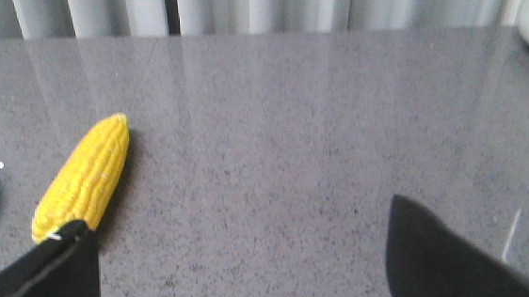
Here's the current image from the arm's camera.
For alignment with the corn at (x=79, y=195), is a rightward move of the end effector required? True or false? false
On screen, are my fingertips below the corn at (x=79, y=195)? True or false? true
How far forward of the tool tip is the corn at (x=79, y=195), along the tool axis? around 222 mm
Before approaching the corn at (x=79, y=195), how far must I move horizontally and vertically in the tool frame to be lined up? left 127 mm / down 110 mm
